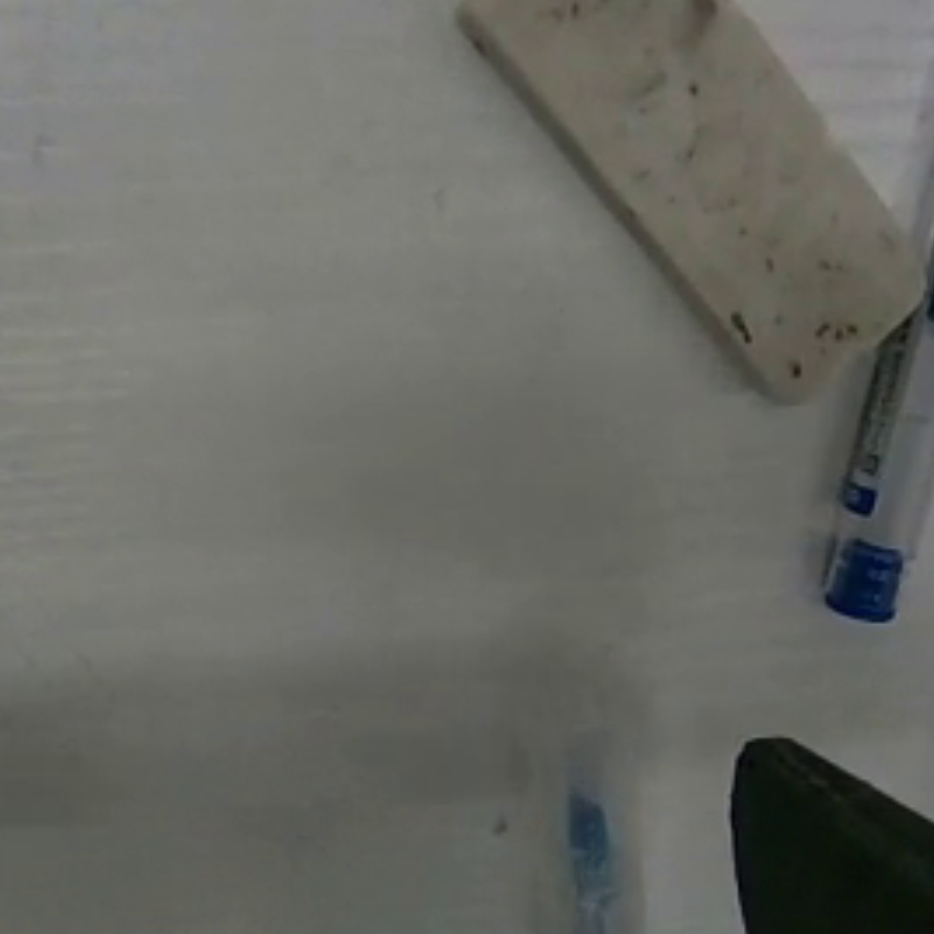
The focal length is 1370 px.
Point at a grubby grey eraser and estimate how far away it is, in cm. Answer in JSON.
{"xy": [610, 22], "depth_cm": 13.0}
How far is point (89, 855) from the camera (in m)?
0.162
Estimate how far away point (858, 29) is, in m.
0.143
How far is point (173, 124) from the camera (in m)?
0.138
